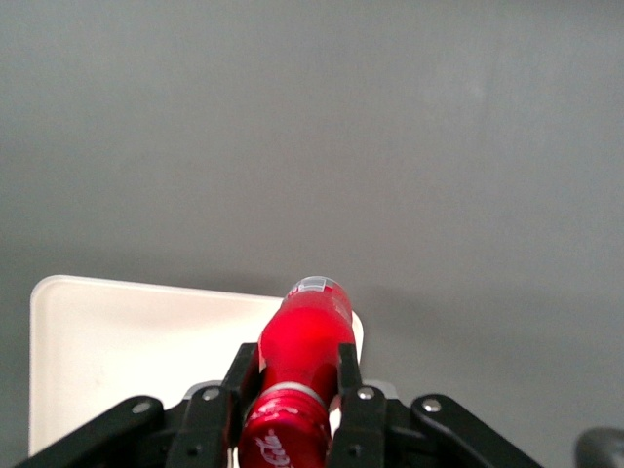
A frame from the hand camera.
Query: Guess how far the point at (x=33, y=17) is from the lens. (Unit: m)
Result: Roughly 0.377 meters
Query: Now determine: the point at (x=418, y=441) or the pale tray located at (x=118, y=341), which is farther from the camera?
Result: The pale tray located at (x=118, y=341)
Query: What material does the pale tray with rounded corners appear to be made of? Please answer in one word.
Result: Plastic
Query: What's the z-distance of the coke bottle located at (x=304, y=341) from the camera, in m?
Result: Roughly 0.144 meters
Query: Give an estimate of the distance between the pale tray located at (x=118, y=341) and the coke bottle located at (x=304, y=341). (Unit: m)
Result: Roughly 0.382 meters
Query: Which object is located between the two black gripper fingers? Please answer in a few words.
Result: The red bottle
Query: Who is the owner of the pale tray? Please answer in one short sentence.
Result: The owner of the tray cannot be determined from the photo.
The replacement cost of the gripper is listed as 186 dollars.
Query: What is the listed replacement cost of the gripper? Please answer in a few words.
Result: 186 dollars
